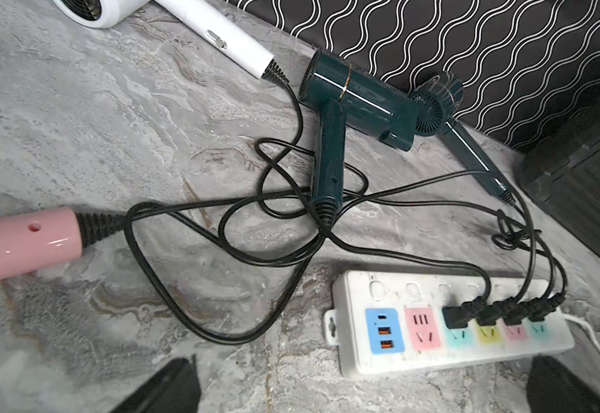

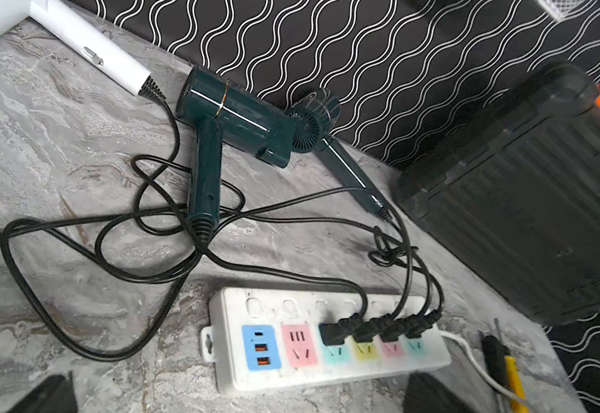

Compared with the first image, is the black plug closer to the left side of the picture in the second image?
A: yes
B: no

A

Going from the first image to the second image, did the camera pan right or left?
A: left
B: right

B

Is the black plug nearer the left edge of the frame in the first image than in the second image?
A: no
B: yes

A

